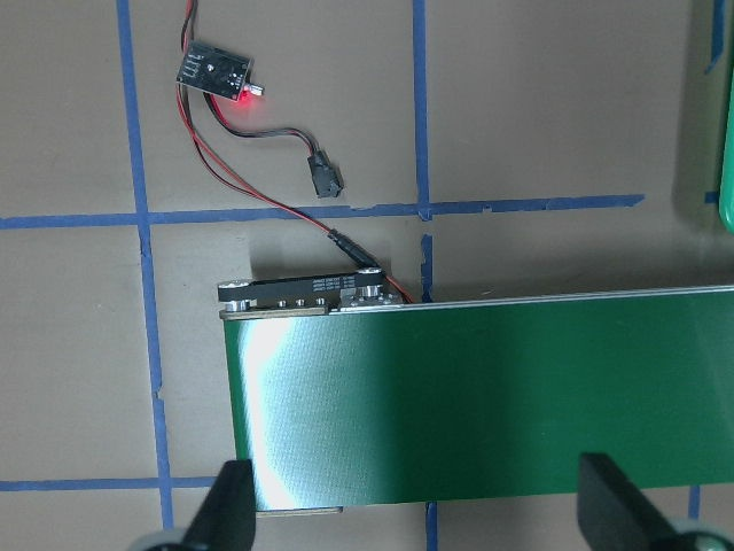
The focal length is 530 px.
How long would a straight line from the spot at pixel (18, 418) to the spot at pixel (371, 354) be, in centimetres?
They're about 33.8 centimetres apart.
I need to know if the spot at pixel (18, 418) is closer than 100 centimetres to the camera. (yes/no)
yes
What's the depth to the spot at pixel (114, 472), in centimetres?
I'd estimate 48.6 centimetres.
